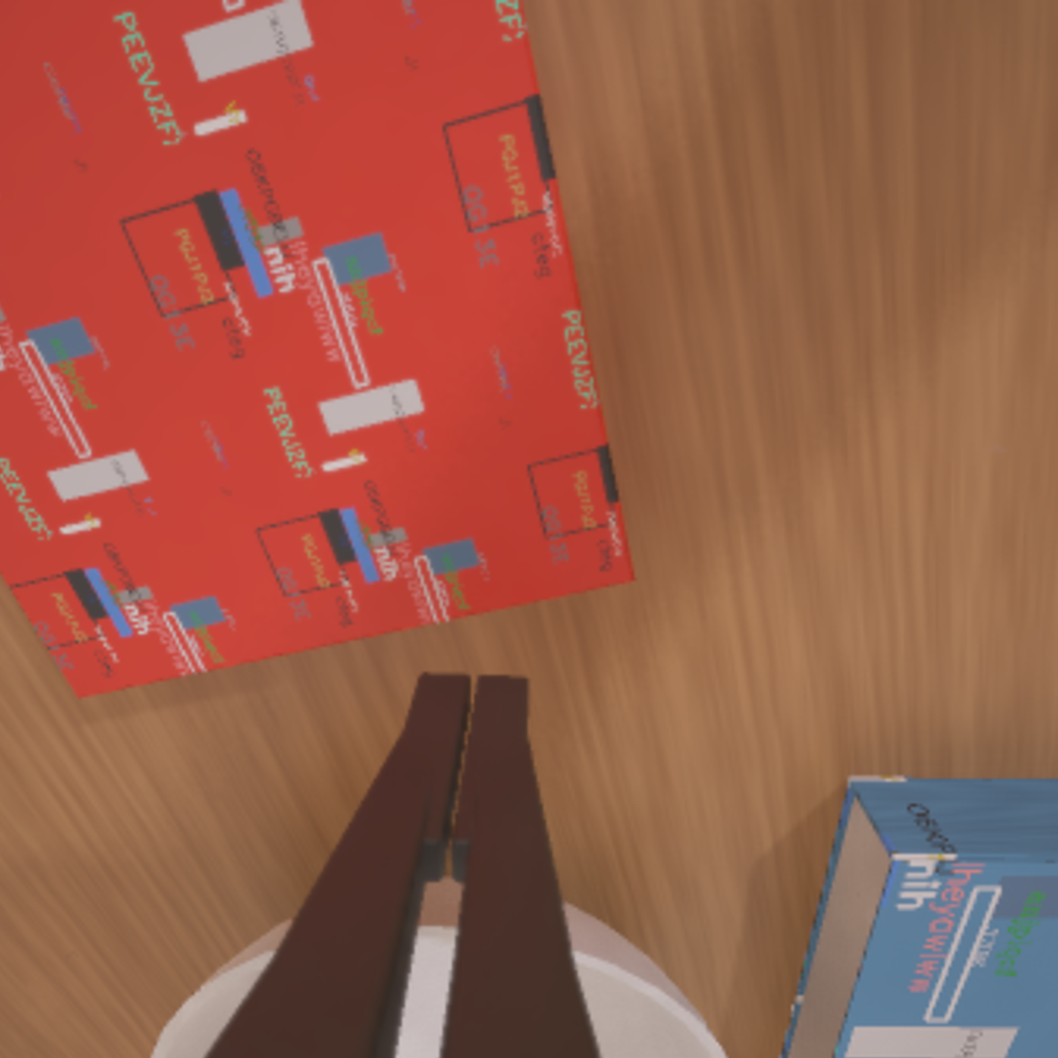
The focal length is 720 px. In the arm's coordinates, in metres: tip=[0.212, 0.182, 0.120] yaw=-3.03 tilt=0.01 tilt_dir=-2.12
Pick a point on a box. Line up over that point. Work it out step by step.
Box: pixel (205, 302)
Where the gripper would land: (486, 607)
Error right in the picture ≈ -0.045 m
Error up in the picture ≈ 0.063 m
Picture right, in the arm's axes = (cos(yaw), sin(yaw)) = (cos(-3.03), sin(-3.03)) = (-0.994, -0.111)
Picture up, in the arm's axes = (-sin(yaw), cos(yaw)) = (0.111, -0.994)
Move = error right × picture right + error up × picture up = -0.045 × (-0.994, -0.111) + 0.063 × (0.111, -0.994) = (0.052, -0.058) m
New position = tip + move = (0.212, 0.182) + (0.052, -0.058) = (0.264, 0.124) m
Length of the move = √(0.052² + (-0.058)²) = 0.078 m
Lined up before moving (within 0.02 m)? 0.078 ≥ 0.02, so no
